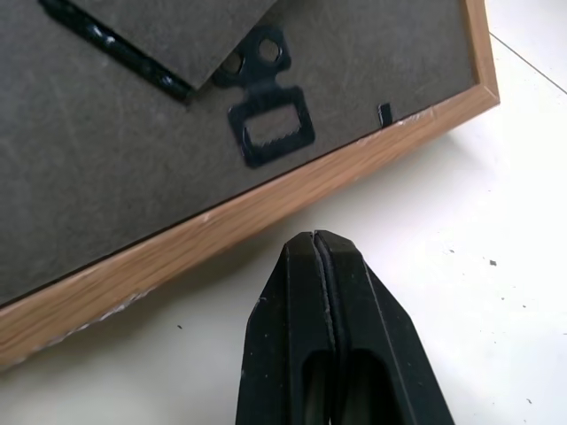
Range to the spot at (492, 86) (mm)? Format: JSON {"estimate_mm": 144}
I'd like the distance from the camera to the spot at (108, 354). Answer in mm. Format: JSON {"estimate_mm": 96}
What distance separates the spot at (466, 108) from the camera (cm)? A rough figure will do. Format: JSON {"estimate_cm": 14}
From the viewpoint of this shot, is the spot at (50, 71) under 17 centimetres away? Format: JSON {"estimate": true}
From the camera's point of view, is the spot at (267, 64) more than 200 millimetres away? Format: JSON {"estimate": false}
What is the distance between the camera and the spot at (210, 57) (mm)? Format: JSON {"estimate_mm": 85}
